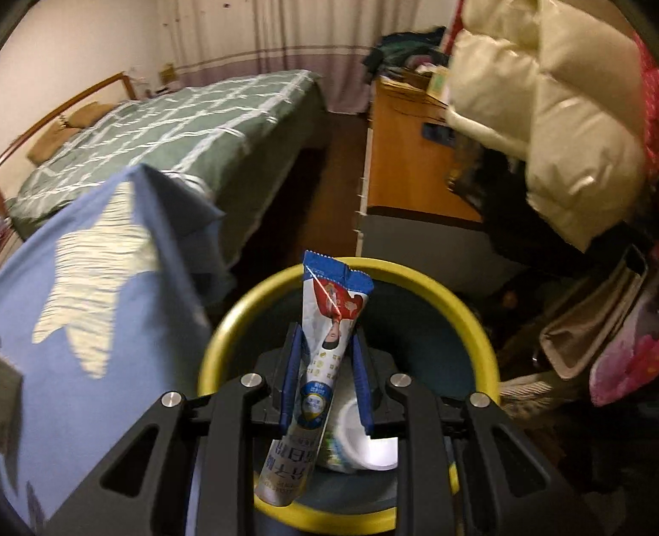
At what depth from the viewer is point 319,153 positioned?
6.180 ft

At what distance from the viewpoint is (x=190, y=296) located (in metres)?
0.26

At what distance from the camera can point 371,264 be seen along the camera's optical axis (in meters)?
0.24

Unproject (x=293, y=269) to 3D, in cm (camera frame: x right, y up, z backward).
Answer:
(-3.2, -0.2, -23.5)

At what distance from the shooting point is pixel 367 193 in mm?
536

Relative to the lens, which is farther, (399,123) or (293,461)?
(399,123)

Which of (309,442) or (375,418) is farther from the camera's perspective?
(309,442)

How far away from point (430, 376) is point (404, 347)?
0.05 metres

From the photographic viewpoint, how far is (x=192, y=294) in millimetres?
266

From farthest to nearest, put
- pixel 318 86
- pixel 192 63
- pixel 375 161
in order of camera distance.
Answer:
pixel 192 63
pixel 318 86
pixel 375 161

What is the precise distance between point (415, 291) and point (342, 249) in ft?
3.38

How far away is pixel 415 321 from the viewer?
252 mm

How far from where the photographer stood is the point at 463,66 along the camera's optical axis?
7.51 inches

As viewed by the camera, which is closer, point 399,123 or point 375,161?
point 375,161

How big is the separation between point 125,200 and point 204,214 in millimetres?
168

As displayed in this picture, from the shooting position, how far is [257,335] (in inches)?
8.86

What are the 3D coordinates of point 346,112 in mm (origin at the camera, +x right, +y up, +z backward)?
(182, 1616, -2363)

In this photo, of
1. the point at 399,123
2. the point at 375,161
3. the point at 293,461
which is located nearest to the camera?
the point at 293,461

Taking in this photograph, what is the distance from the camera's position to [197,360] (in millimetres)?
188

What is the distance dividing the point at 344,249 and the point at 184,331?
1097mm

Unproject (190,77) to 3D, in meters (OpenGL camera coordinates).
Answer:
(-1.611, 2.221, -2.107)

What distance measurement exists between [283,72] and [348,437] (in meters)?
2.14

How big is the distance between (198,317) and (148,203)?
0.474 ft
